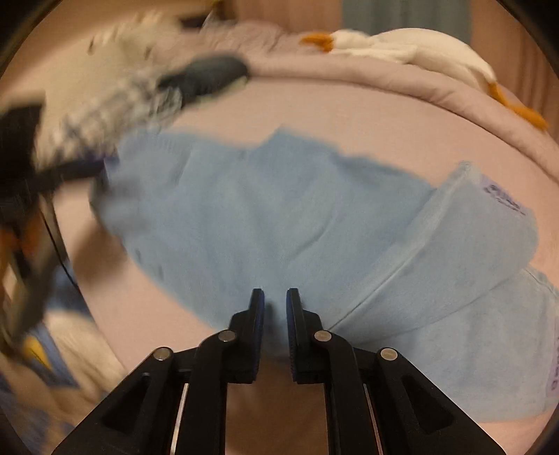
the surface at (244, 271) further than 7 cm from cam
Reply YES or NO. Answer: YES.
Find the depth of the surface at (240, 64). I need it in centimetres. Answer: Roughly 46.1 cm.
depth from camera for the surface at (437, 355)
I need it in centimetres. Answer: Roughly 9.5 cm.
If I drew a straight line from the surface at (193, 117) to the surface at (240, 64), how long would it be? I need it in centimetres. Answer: Roughly 26.4 cm.
